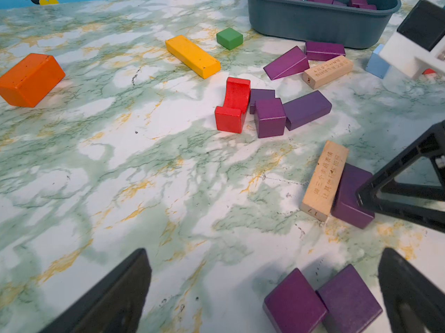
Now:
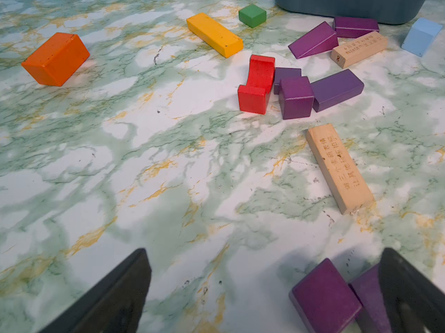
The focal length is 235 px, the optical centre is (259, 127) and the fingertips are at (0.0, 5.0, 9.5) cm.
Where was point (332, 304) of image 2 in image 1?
[300, 311]
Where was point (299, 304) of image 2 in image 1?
[271, 313]
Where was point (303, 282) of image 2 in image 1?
[275, 292]
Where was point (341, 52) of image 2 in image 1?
[311, 74]
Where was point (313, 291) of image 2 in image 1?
[284, 300]
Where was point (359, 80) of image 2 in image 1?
[327, 101]
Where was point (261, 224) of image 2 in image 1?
[237, 239]
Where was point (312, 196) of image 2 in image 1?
[285, 211]
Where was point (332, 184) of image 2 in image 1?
[304, 199]
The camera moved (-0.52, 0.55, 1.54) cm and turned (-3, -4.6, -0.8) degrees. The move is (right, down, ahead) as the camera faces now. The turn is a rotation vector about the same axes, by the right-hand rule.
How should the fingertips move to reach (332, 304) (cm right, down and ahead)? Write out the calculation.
Same point in image 1: (300, 311)
Lens distortion: small, but non-square pixels can throw off triangulation
Depth ≈ 13.4 cm
Right of the camera ≈ 4.2 cm
Down from the camera ≈ 9.5 cm
Offset = (right, down, depth) − fingertips = (4.2, 9.5, 13.4) − (0.0, 5.0, 9.5) = (4.2, 4.5, 3.9) cm
If I closed now, would that point be between the fingertips? no
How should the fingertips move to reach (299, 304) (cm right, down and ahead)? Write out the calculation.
Same point in image 1: (271, 313)
Lens distortion: small
Without the rotation = (271, 313) rotated by (3, 4.6, 0.8) degrees = (287, 295)
Disparity in x = 287 − 299 = -12 px
Pixels from centre = 287 − 259 = 28 px
Depth = (focal length × move right − pixels from centre × move ahead) / disparity = (235 × (-0.52) − 28 × 1.54) / (-12) = (-122.2 − 43.12) / (-12) = -165.32 / (-12) = 13.8 cm
Right of the camera ≈ 2.3 cm
Down from the camera ≈ 9.8 cm
Offset = (right, down, depth) − fingertips = (2.3, 9.8, 13.8) − (0.0, 5.0, 9.5) = (2.3, 4.8, 4.3) cm
If I closed now, would that point be between the fingertips? no
